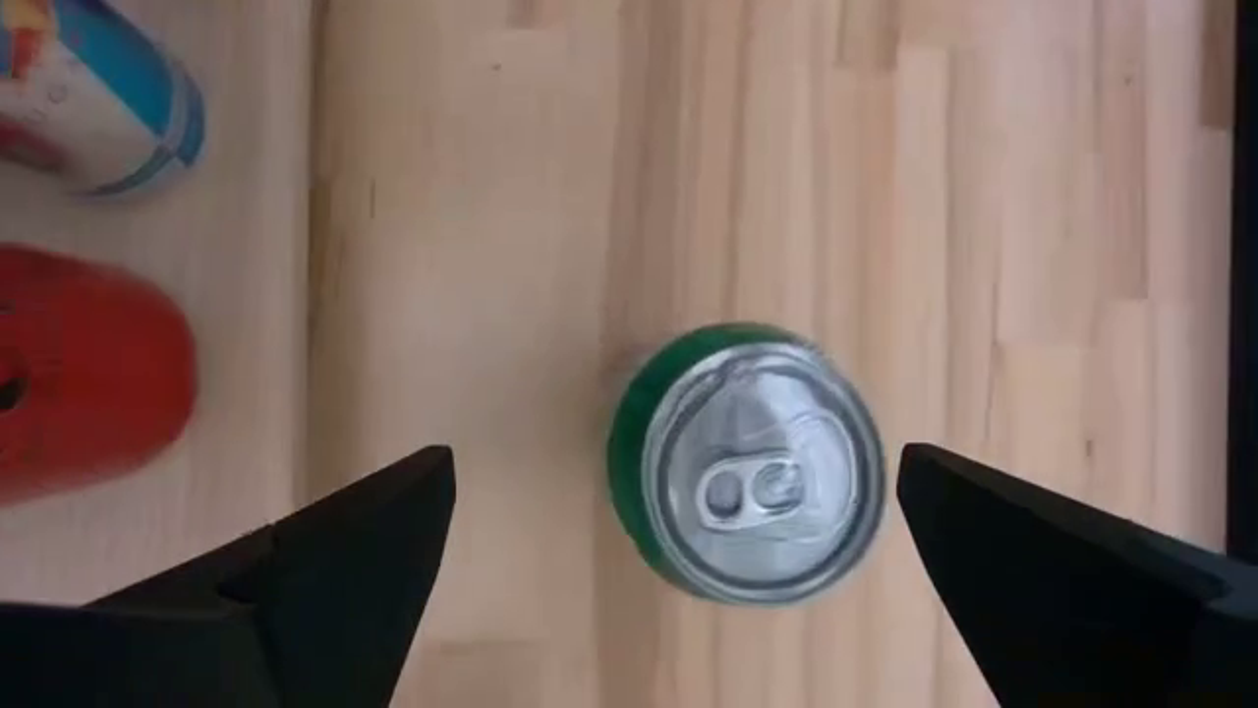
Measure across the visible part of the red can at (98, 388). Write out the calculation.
True span ≈ 5.5 cm
Endpoints: (98, 266), (98, 478)
Apparent span = 478 − 266 = 212 px
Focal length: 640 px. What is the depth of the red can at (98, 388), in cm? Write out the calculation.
Distance = focal length × true span / apparent span = 640 × 5.5 / 212 = 16.6 cm
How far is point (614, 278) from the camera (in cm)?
25.4
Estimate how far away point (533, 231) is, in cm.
25.2
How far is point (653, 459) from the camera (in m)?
0.131
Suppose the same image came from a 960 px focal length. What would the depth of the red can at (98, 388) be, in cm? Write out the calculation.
Distance = focal length × true span / apparent span = 960 × 5.5 / 212 = 24.9 cm
